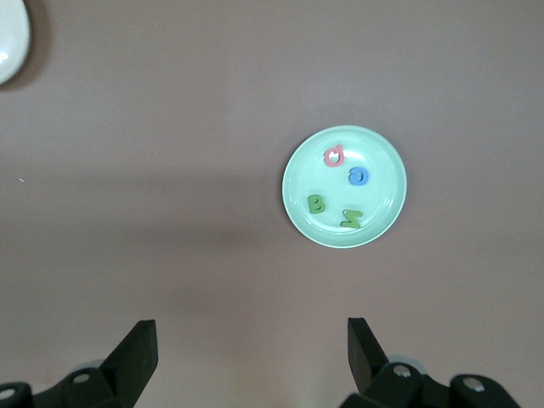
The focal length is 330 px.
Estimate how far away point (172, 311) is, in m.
0.609
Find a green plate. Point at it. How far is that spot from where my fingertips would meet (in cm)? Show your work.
Where the fingertips would meet: at (252, 325), depth: about 16.4 cm
Green plate: at (344, 178), depth: about 54.5 cm
Ahead = object depth - fingertip depth = 54.5 - 16.4 = 38.1 cm
Right of the fingertips: about 12.8 cm
Down from the fingertips: about -10.5 cm
Straight-line distance = sqrt(ahead^2 + right^2 + down^2) = sqrt(38.1^2 + 12.8^2 + (-10.5)^2) = 41.5 cm
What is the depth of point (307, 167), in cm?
54.4
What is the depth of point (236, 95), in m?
0.529
